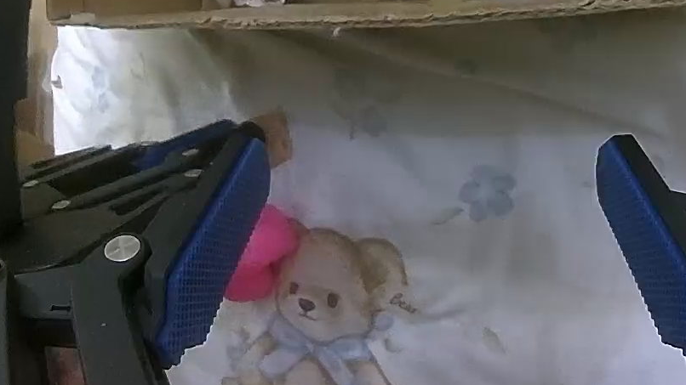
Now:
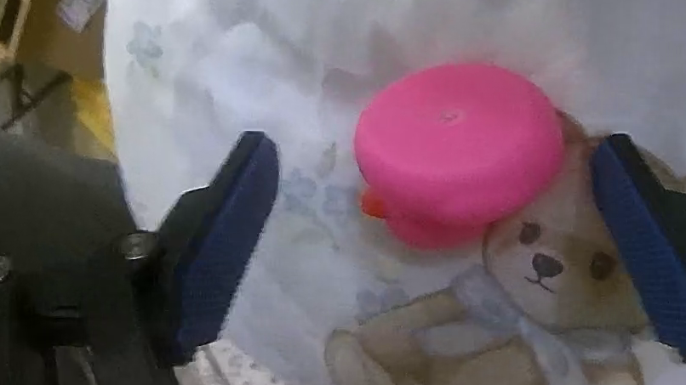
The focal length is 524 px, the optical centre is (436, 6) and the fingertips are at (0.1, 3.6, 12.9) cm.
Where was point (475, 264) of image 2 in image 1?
[274, 312]
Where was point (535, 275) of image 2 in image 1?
[303, 311]
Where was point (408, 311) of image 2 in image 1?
[252, 351]
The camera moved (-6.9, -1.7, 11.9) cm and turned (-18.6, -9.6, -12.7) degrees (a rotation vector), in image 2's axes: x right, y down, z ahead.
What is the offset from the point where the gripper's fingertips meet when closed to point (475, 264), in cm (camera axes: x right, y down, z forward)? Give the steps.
In image 1: (274, 312)
Lens distortion: too large to triangulate
Depth by eye ≈ 12.8 cm
Right of the camera ≈ 1.0 cm
Down from the camera ≈ 6.9 cm
Offset = (right, down, depth) - fingertips = (1.0, 6.9, 12.8) - (0.1, 3.6, 12.9) = (0.9, 3.3, -0.1) cm
If I closed now, would that point be between the fingertips? no
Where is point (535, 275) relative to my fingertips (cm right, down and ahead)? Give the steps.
In image 1: (303, 311)
Lens distortion: too large to triangulate
Depth by eye ≈ 12.1 cm
Right of the camera ≈ 2.6 cm
Down from the camera ≈ 7.0 cm
Offset = (right, down, depth) - fingertips = (2.6, 7.0, 12.1) - (0.1, 3.6, 12.9) = (2.5, 3.4, -0.8) cm
If I closed now, would that point be between the fingertips? no
